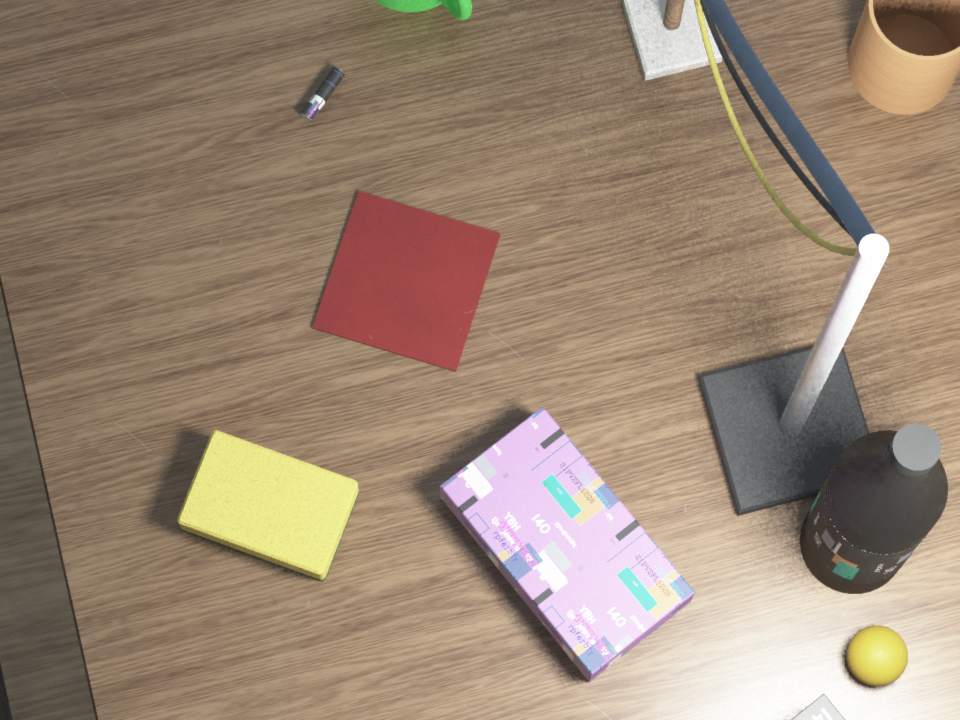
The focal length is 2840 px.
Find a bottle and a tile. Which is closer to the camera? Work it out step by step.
Bottle: pixel (875, 509), depth ≈ 182.0 cm
Tile: pixel (406, 281), depth ≈ 207.8 cm
Depths: 182.0 < 207.8
Closer: bottle
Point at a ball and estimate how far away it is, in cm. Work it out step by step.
Pixel: (877, 655)
Edge pixels: (855, 634), (898, 677)
Apparent span = √((898 - 855)² + (677 - 634)²) = 61 px
Real span ≈ 4.2 cm
Distance from the camera = focal length · real span / apparent span = 2840 · 4.2 / 61 = 195.5 cm
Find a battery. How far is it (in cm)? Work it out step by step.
Pixel: (322, 94)
Edge pixels: (305, 118), (340, 69)
Apparent span = √((340 - 305)² + (118 - 69)²) = 60 px
Real span ≈ 4.6 cm
Distance from the camera = focal length · real span / apparent span = 2840 · 4.6 / 60 = 217.7 cm
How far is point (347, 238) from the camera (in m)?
2.086
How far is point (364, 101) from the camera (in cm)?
211.7
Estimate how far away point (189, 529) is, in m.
2.014
